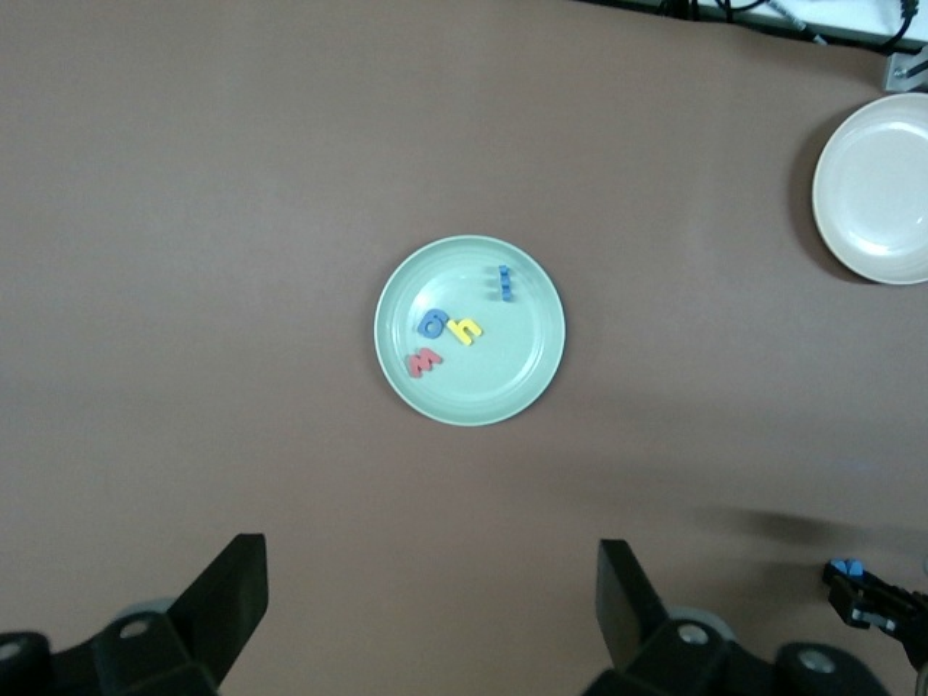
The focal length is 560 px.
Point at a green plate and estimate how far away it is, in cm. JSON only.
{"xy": [516, 377], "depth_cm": 61.3}
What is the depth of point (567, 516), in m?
0.633
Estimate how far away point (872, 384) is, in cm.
63.2
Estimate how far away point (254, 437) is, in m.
0.618
